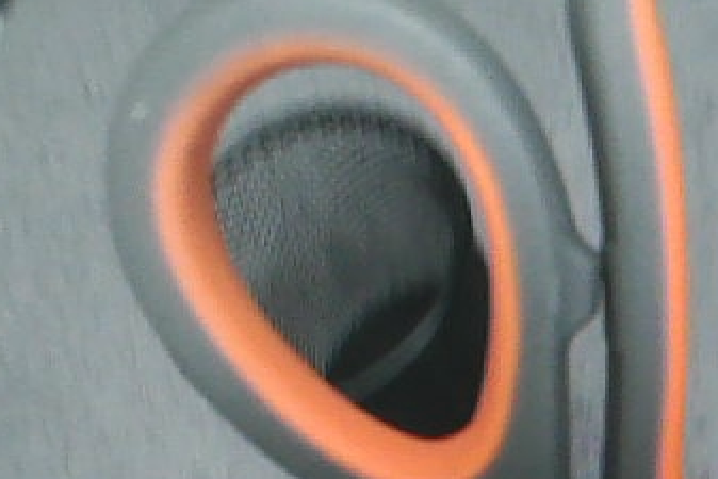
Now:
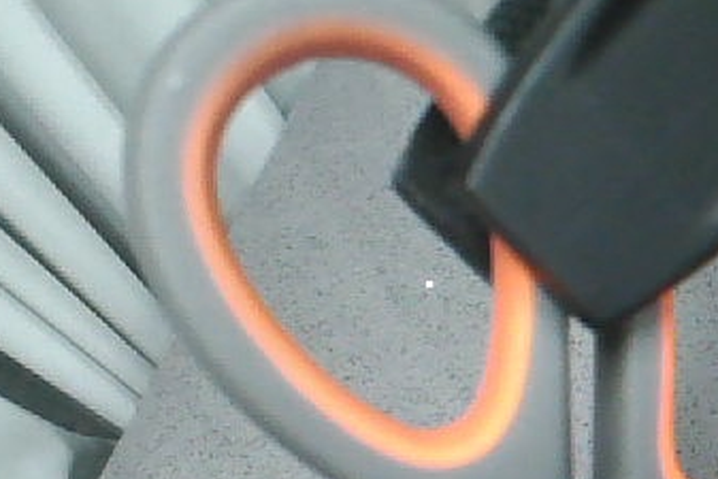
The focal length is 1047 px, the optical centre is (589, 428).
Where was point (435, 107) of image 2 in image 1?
moved
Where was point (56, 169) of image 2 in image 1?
out of view
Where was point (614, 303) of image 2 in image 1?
moved
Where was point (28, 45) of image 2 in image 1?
out of view
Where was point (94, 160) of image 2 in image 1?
out of view
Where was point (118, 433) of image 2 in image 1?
out of view
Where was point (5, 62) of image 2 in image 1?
out of view
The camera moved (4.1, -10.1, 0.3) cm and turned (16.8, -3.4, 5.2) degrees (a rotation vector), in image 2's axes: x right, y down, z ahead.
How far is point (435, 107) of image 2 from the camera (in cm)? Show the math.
In image 1: it moved, so can't triangulate
Depth by eye ≈ 9.8 cm
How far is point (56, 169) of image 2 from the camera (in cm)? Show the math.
In image 1: out of view, so can't triangulate
Depth by eye ≈ 55.4 cm
